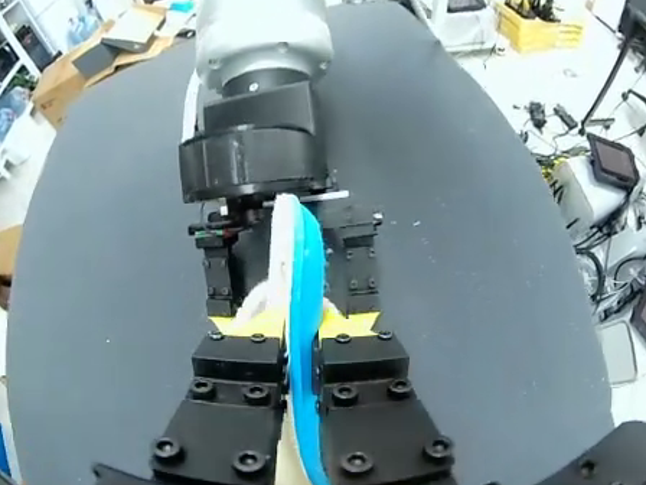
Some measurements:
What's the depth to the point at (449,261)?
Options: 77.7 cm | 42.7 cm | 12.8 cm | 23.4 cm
23.4 cm

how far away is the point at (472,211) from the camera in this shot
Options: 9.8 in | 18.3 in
9.8 in

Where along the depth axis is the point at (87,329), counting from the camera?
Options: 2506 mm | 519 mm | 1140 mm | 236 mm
236 mm

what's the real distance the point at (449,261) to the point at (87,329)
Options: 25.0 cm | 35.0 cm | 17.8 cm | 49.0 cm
35.0 cm

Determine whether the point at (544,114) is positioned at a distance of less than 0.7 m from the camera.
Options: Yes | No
No

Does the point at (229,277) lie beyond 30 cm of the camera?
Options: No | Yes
No

